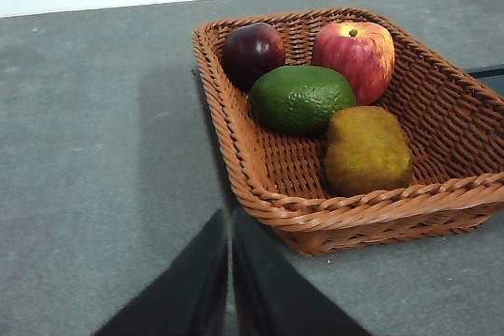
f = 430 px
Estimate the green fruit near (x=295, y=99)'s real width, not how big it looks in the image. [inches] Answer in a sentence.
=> The real-world width of the green fruit near (x=295, y=99) is close to 2.1 in.
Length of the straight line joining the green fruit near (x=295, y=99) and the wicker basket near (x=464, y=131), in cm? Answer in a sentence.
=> As the crow flies, the green fruit near (x=295, y=99) to the wicker basket near (x=464, y=131) is 12.0 cm.
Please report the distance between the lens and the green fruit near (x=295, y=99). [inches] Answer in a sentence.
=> The z-distance from the camera to the green fruit near (x=295, y=99) is 12.5 in.
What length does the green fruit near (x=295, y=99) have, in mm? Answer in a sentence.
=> Lengthwise, the green fruit near (x=295, y=99) comes in at around 83 mm.
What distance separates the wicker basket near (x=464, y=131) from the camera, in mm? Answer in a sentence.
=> The distance from the camera to the wicker basket near (x=464, y=131) is 304 mm.
